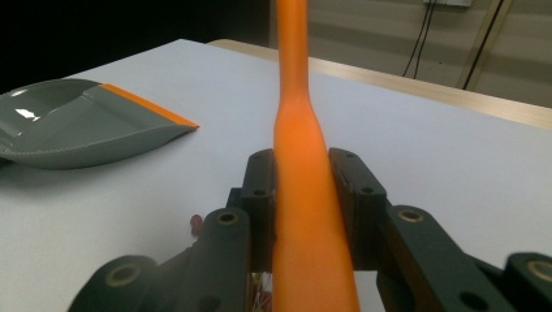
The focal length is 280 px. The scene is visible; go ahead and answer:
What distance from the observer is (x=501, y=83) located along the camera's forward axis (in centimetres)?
114.7

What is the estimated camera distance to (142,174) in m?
0.229

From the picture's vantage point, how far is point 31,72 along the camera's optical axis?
1.987 ft

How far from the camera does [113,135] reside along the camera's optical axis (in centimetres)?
27.2

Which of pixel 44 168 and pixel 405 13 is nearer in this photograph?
pixel 44 168

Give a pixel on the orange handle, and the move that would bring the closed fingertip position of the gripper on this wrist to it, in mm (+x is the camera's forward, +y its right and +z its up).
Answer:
[300,195], offset (-28, -2, -5)

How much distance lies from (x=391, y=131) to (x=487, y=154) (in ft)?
0.262

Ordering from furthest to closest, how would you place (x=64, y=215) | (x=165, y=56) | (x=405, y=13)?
(x=405, y=13) > (x=165, y=56) > (x=64, y=215)

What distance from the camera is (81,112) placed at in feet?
1.013

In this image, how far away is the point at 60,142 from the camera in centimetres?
26.5

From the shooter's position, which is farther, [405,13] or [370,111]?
[405,13]

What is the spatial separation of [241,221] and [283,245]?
0.015 m

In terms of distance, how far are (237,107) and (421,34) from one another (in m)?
1.184

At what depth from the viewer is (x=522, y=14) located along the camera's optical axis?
1.011 m

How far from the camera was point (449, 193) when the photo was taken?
20.5 centimetres

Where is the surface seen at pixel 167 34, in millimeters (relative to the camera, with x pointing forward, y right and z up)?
(851, -327, 366)

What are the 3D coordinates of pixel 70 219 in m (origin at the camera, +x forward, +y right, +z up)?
(0.194, -0.142, -0.044)

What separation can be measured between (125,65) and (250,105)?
242 millimetres
